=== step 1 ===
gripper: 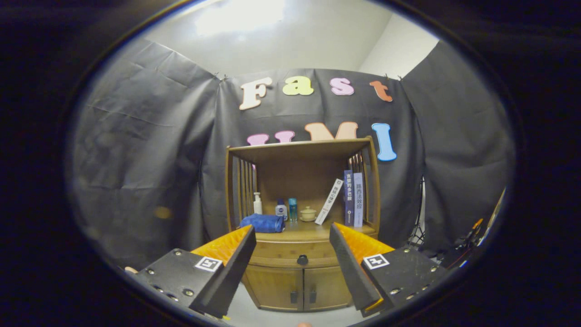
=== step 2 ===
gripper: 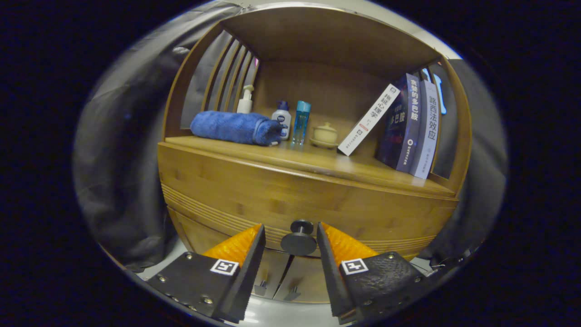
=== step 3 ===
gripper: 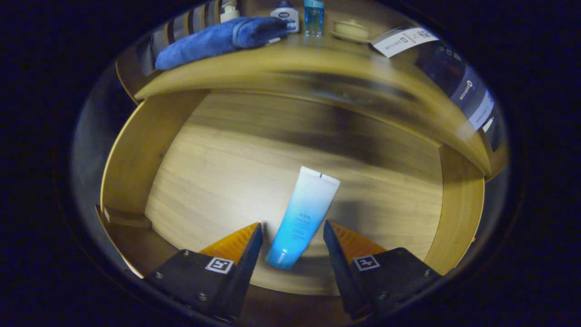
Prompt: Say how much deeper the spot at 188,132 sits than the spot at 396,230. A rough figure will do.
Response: Approximately 4 centimetres.

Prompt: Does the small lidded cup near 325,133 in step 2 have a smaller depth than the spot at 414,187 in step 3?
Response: No.

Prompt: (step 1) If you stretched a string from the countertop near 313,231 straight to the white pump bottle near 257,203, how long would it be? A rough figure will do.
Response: Approximately 34 centimetres.

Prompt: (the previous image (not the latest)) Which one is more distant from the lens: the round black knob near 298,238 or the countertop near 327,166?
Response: The countertop.

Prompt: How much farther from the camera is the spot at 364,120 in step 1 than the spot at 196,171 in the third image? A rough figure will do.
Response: 75 centimetres.

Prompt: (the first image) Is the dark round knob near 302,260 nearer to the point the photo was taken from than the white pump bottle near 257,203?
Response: Yes.

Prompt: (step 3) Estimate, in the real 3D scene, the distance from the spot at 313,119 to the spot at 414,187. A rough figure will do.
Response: Approximately 19 centimetres.

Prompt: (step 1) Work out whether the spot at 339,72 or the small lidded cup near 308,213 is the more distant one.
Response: The spot at 339,72.

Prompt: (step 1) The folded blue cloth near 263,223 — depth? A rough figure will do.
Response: Approximately 53 centimetres.

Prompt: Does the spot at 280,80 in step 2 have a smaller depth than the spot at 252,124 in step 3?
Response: No.

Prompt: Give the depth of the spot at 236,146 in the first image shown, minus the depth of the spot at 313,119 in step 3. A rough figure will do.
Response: 75 centimetres.

